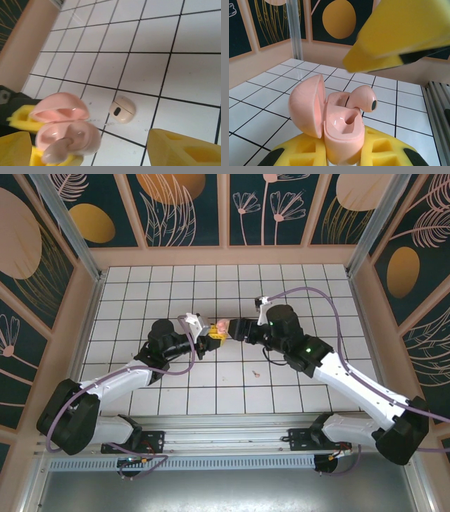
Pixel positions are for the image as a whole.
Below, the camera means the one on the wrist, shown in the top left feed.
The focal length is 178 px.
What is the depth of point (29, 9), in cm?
76.0
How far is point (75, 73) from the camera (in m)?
0.53
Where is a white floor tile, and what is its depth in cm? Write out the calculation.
Pixel: (143, 72)
Edges: (125, 68), (163, 75)
Apparent size = √((163 - 125)² + (75 - 68)²) = 39 px
True size ≈ 9.1 cm
Depth = focal length × true size / apparent size = 178 × 9.1 / 39 = 41.5 cm
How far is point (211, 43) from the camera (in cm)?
33.6
